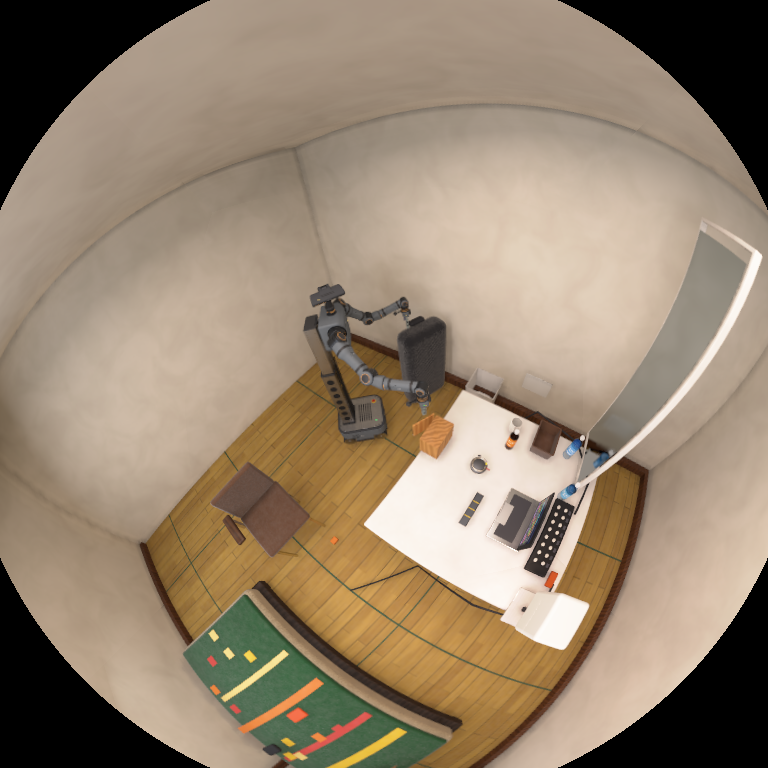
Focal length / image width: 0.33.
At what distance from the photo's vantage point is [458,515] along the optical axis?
4.242 feet

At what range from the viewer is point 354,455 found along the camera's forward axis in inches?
96.71

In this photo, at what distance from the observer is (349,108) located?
84.7 centimetres

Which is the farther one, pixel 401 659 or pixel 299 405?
pixel 299 405

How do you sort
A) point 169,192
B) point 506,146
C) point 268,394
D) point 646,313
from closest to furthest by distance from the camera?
point 506,146 → point 646,313 → point 169,192 → point 268,394

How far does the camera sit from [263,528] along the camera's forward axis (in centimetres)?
158.4

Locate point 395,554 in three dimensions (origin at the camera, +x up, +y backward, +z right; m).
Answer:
(-1.416, -1.781, 0.095)

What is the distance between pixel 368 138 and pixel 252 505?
122.78 inches

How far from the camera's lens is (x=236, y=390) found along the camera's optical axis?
2.558 m

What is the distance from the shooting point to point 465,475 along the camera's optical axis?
4.747ft

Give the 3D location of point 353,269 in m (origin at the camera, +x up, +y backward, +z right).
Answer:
(1.293, -2.658, -0.344)

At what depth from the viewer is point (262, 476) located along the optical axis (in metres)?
1.695

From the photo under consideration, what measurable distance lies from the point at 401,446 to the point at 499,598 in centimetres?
168.3

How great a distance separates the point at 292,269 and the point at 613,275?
2.960m

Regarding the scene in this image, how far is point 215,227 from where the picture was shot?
1.624 m

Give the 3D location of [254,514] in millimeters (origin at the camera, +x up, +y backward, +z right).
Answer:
(-1043, -1664, -1035)

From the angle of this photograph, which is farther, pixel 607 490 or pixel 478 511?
pixel 607 490

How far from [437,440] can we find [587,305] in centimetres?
143.6

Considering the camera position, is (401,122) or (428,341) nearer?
(401,122)

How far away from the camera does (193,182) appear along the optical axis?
1.222 m

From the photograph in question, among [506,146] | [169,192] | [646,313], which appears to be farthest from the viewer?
[169,192]

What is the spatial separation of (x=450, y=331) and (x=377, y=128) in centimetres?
200.2

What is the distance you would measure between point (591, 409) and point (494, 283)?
1.486 meters
